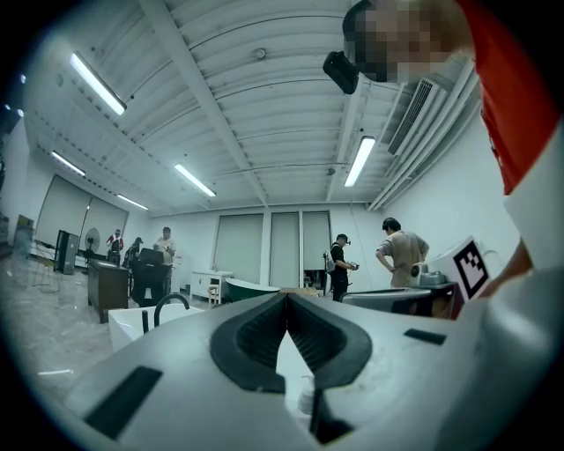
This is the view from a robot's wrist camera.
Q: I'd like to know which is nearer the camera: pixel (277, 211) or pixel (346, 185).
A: Pixel (346, 185) sits closer.
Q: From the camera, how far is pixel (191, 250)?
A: Its depth is about 12.6 ft.
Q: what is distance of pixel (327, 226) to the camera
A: I'd say 11.9 ft.
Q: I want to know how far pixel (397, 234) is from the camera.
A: About 4.1 ft from the camera.
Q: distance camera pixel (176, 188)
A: It's roughly 10.1 ft from the lens.
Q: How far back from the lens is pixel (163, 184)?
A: It's 9.3 ft away.
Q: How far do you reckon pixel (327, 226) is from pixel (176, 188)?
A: approx 14.5 ft
